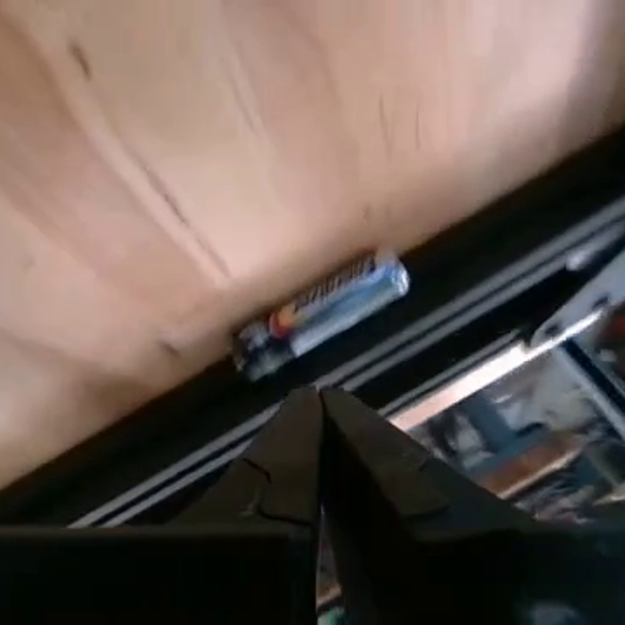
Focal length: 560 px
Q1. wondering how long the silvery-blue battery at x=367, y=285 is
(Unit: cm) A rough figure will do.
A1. About 5cm.

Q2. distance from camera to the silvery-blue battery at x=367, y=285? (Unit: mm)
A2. About 146mm.

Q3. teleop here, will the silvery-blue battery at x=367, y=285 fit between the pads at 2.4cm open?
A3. Yep.

